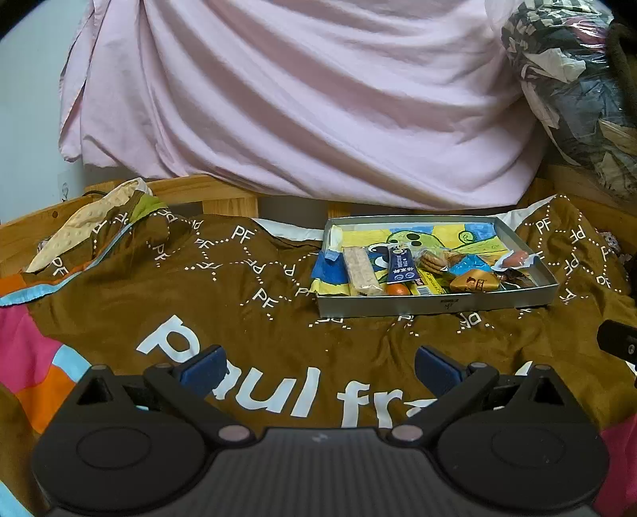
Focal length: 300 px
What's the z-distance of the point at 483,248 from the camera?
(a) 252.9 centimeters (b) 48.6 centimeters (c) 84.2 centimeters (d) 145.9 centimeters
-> b
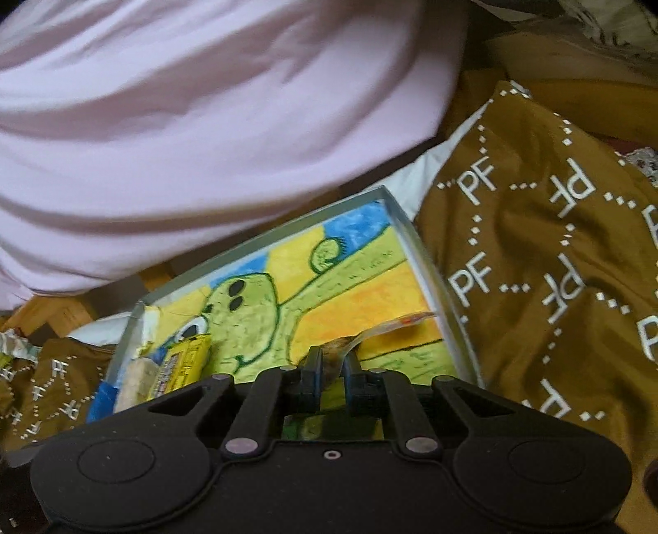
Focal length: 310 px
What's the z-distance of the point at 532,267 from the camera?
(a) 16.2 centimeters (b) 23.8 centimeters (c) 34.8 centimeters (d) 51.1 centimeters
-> a
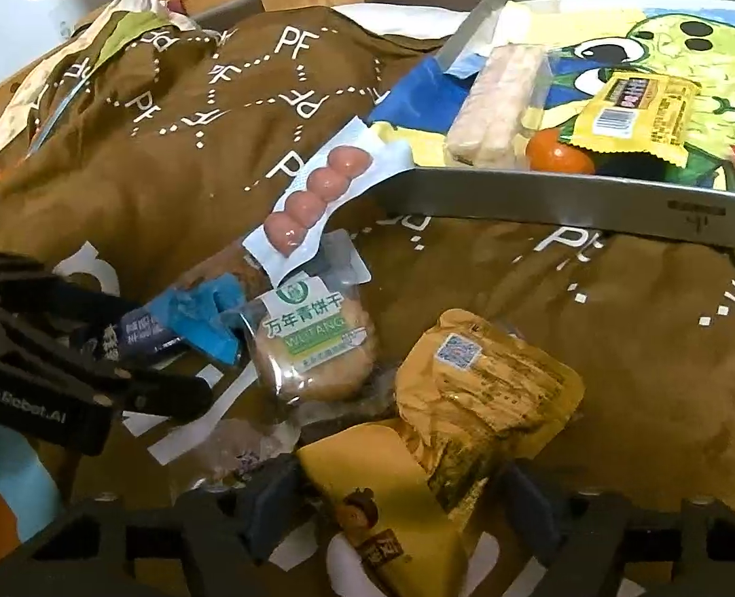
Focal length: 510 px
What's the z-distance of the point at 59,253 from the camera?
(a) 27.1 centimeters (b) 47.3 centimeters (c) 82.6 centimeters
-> a
